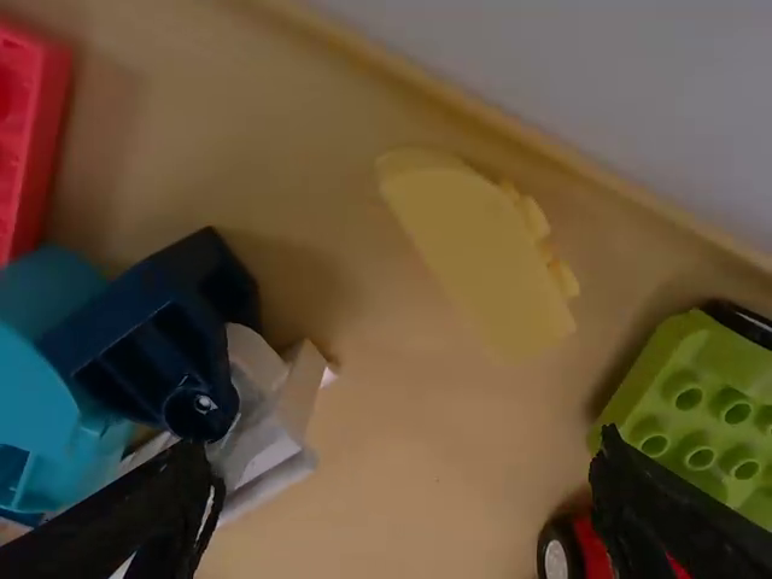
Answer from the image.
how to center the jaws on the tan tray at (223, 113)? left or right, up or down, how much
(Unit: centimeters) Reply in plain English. 4.0 centimetres left and 6.2 centimetres up to line up with the tan tray.
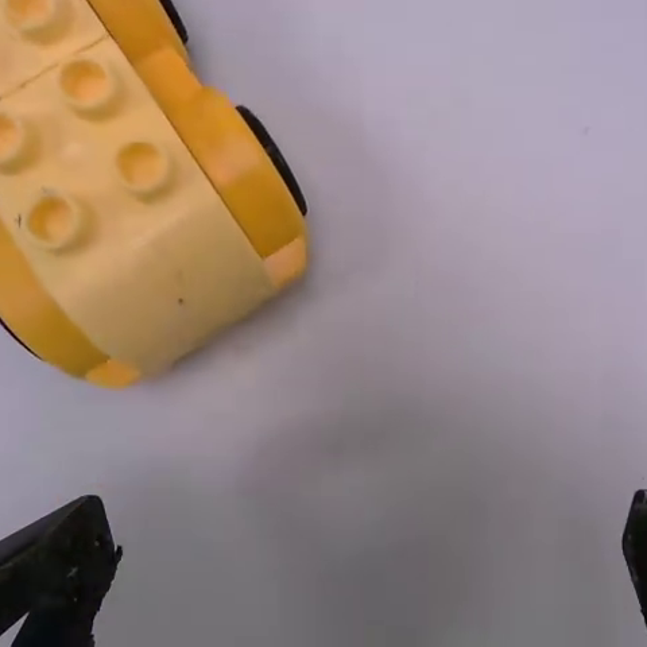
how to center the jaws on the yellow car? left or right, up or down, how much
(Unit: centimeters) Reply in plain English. 3.8 centimetres left and 5.4 centimetres up to line up with the yellow car.
